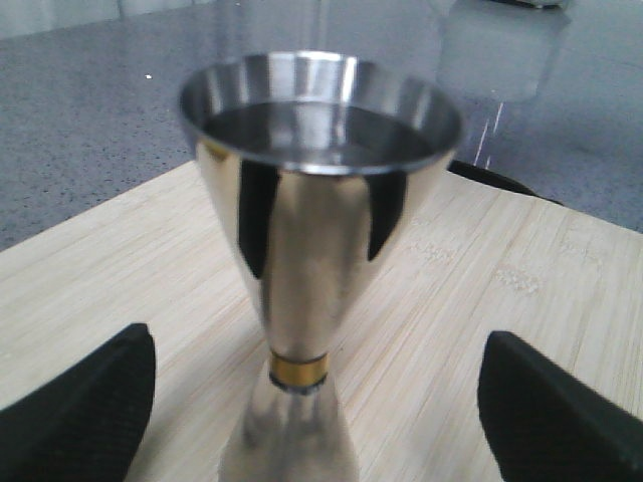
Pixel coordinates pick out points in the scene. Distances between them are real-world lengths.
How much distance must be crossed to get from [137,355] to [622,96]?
0.57 meters

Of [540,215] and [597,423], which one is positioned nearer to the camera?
[597,423]

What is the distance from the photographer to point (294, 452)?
0.12 meters

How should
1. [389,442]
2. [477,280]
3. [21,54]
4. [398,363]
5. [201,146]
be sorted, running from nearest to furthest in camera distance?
1. [201,146]
2. [389,442]
3. [398,363]
4. [477,280]
5. [21,54]

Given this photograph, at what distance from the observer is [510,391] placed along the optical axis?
0.10 m

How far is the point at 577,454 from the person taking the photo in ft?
0.26

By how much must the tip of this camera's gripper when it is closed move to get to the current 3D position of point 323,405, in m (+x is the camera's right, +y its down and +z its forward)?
(0.001, 0.013, 0.006)

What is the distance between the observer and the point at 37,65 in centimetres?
43.5

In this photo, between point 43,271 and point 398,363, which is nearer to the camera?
point 398,363

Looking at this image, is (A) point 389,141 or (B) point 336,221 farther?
(A) point 389,141

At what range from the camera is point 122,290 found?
0.662 ft

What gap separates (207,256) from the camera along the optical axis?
22.4cm

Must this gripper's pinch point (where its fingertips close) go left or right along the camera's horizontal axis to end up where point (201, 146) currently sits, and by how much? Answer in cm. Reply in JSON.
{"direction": "left", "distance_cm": 1.7}

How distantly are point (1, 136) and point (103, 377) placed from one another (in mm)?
309

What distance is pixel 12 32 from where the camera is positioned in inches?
19.65

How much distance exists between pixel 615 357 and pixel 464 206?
10.9 centimetres

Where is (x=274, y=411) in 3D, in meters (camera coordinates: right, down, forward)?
(-0.012, 0.046, 0.121)

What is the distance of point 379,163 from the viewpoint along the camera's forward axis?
9.7cm

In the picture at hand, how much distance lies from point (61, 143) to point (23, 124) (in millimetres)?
41

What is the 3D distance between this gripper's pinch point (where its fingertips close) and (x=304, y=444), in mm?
24

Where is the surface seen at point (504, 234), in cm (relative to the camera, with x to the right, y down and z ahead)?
(9.6, 0.7, 26.1)

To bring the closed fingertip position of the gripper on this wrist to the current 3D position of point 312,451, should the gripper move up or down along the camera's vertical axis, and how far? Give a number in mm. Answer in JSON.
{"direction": "down", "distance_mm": 25}

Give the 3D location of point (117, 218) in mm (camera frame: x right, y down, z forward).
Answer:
(-99, -1, 240)

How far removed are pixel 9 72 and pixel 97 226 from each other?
272 mm

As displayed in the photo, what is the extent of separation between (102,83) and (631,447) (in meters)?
0.44

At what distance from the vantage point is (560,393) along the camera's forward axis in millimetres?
87

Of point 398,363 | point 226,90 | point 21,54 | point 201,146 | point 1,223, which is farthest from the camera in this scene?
point 21,54
